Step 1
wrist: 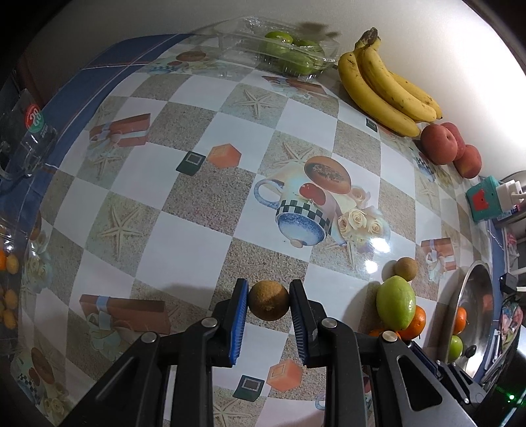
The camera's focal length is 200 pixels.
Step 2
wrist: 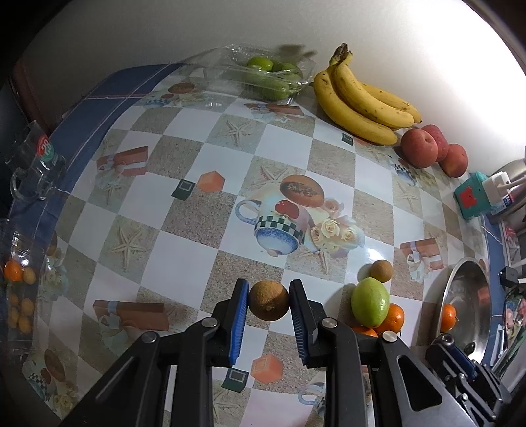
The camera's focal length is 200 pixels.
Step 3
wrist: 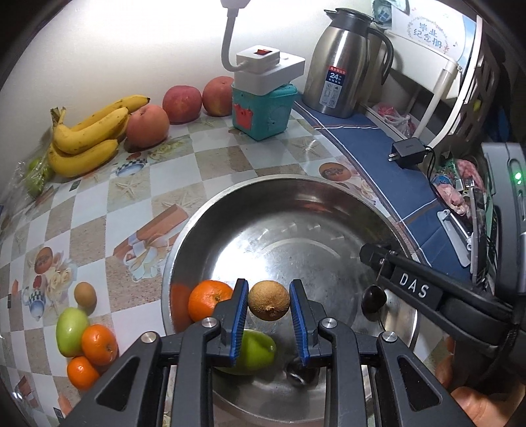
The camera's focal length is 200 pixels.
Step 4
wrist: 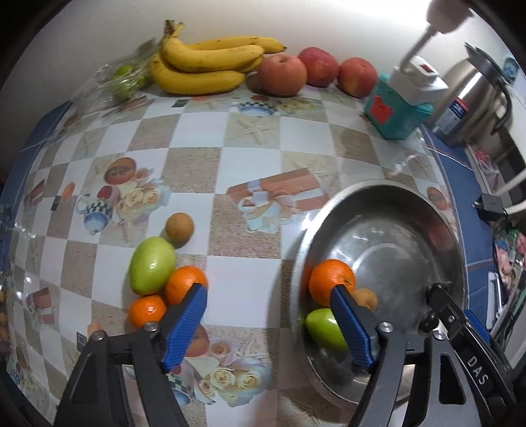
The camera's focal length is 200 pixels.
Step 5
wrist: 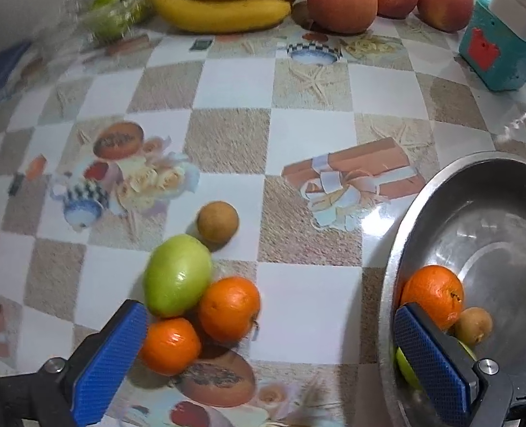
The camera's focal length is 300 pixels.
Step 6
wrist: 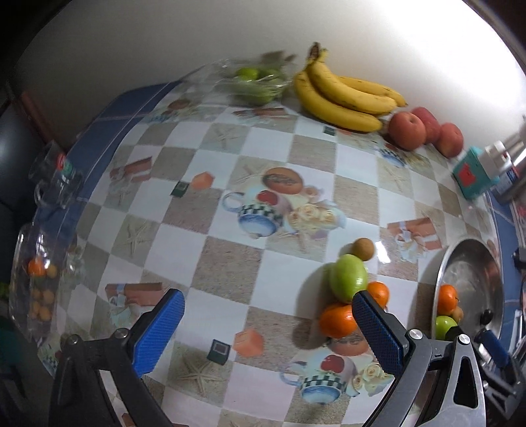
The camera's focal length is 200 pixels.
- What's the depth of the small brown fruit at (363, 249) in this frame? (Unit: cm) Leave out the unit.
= 19.7
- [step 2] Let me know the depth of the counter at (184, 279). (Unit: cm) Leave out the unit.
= 18.0
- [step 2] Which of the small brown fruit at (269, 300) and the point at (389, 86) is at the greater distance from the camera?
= point at (389, 86)
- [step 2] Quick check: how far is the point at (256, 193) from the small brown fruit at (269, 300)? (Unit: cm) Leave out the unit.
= 14.1
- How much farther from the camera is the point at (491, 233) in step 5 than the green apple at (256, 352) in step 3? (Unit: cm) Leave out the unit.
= 5.6
